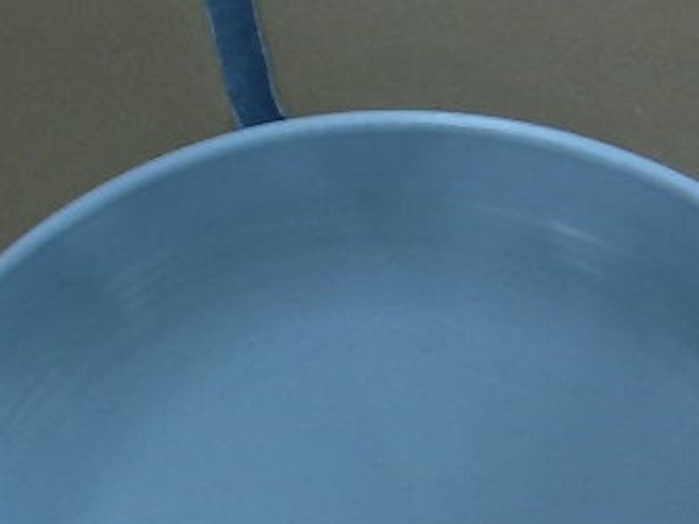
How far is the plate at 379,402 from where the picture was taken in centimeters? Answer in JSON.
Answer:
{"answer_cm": 17.0}
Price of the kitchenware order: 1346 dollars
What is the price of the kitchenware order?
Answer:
The kitchenware order costs 1346 dollars.
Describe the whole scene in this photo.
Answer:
A smooth, round blue dish with a raised rim fills most of the view. A narrow, darker blue strip meets its far edge, and the surface behind is a plain brownish grey.
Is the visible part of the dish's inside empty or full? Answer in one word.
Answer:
Empty
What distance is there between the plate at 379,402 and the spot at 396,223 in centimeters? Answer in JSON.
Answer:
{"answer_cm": 3.2}
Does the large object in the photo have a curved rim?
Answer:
Yes, its rim is curved.
